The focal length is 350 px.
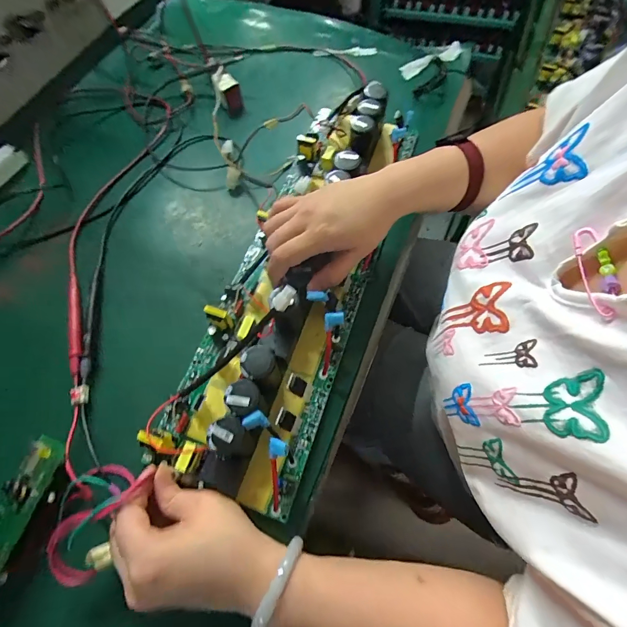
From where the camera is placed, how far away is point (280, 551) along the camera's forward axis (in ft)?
0.831

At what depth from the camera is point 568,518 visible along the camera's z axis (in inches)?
7.68

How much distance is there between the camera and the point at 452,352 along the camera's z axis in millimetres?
280

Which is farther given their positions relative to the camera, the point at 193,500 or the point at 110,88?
the point at 110,88

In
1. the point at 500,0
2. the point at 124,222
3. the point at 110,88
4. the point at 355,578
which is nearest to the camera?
the point at 355,578

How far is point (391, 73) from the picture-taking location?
20.37 inches

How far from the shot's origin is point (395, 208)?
326 mm

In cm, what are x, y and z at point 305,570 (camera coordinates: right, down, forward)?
(-0.6, 18.5, 25.3)

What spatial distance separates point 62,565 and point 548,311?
0.377 meters

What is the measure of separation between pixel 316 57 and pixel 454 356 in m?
0.506

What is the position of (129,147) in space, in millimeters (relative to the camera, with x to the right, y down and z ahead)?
(-266, -240, 507)

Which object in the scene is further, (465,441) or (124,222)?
(124,222)

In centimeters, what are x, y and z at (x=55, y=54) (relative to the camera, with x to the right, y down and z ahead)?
(-34.6, -34.8, 47.2)

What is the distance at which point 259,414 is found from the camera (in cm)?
27.9

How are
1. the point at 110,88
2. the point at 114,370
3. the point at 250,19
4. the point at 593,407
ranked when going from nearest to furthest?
the point at 593,407 < the point at 114,370 < the point at 110,88 < the point at 250,19

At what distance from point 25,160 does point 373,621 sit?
62.2 cm

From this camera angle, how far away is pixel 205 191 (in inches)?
17.28

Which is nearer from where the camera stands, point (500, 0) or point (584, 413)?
point (584, 413)

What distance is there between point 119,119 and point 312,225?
38.5 cm

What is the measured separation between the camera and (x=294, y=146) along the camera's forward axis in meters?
0.514

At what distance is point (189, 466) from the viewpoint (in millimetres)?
288

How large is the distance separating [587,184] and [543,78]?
0.626 meters

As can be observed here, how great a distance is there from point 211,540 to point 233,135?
501 mm
